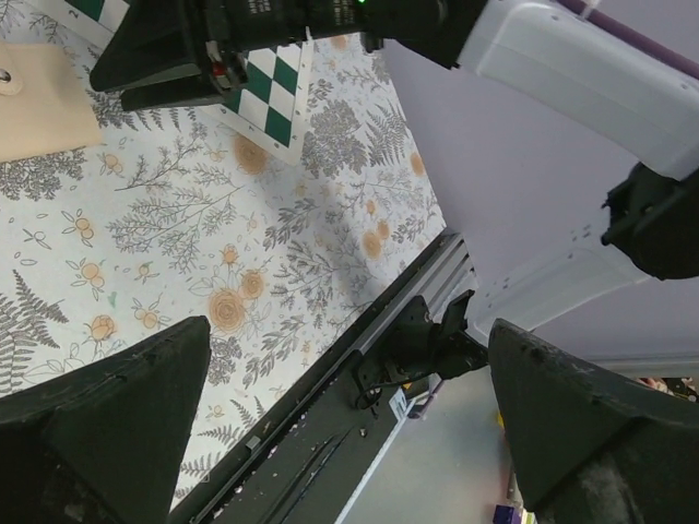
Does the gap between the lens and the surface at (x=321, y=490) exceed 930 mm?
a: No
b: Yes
a: No
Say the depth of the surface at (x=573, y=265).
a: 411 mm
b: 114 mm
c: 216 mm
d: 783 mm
a: 411 mm
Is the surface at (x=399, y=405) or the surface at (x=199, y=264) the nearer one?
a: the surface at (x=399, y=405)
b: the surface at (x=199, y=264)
b: the surface at (x=199, y=264)
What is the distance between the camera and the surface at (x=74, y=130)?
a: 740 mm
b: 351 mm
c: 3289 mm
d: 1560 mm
b: 351 mm
